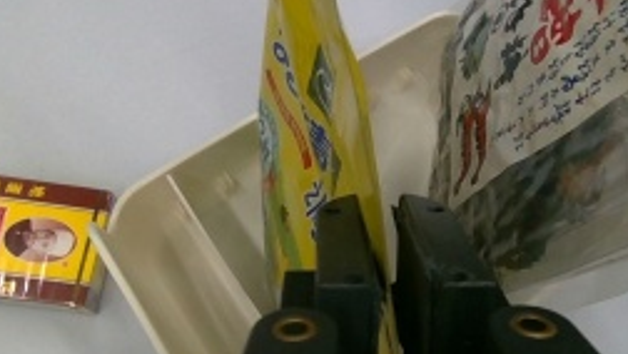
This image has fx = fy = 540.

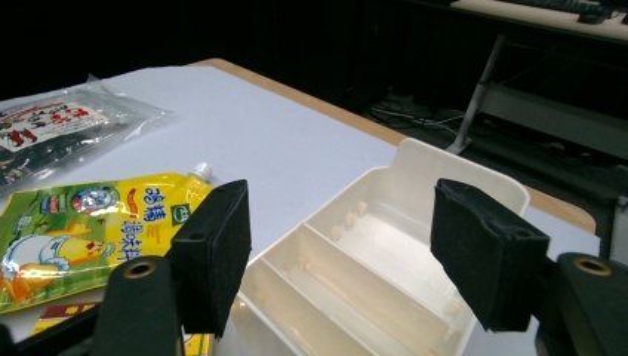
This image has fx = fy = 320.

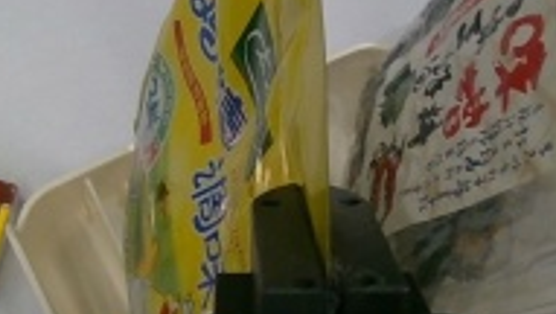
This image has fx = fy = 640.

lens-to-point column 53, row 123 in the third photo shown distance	348 millimetres
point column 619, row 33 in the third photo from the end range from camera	139 millimetres
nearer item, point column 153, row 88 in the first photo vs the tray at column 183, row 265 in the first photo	The tray at column 183, row 265 in the first photo
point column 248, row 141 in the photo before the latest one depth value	470 millimetres
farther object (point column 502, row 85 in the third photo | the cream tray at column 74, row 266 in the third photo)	The cream tray at column 74, row 266 in the third photo
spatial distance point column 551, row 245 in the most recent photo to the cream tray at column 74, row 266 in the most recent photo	230 millimetres
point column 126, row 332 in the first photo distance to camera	275 millimetres
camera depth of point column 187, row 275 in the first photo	281 millimetres
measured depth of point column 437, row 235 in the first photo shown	90 millimetres
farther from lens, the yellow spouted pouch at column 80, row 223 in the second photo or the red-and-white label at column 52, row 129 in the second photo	The red-and-white label
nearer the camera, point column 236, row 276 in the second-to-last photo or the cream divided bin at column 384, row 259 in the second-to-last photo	Point column 236, row 276 in the second-to-last photo
